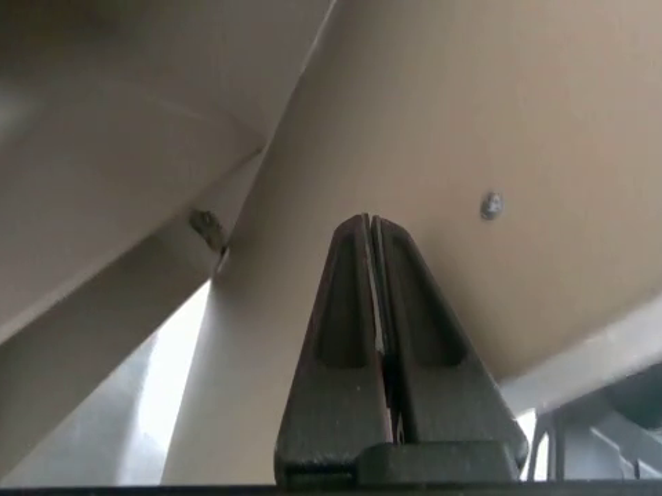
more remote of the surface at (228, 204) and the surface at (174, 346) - the surface at (174, 346)
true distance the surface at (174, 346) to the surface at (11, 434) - 0.268 meters
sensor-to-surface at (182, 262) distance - 0.653 meters
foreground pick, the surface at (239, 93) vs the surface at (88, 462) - the surface at (239, 93)
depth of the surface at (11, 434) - 0.451 meters
